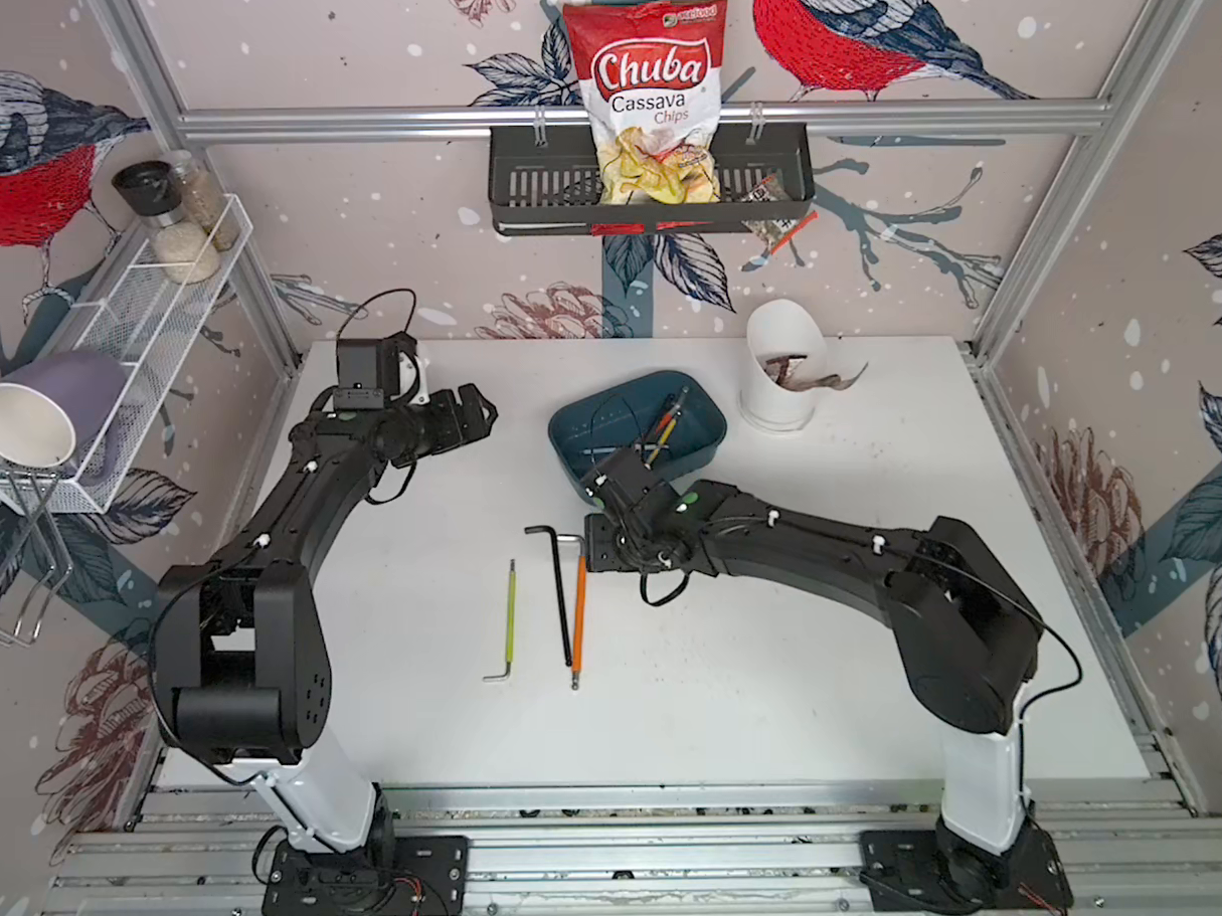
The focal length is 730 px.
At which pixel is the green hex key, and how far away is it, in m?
(513, 581), 0.964 m
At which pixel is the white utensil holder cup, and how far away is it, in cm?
(784, 340), 107.6 cm
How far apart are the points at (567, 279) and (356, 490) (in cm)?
65.1
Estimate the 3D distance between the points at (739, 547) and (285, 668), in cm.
35.6
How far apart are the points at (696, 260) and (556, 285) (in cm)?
23.1
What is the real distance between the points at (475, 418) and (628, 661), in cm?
35.2
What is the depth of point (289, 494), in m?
0.565
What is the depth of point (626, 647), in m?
0.909
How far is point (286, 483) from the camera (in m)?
0.583
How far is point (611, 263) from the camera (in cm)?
117.3
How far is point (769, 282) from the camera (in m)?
1.205
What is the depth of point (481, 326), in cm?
125.4
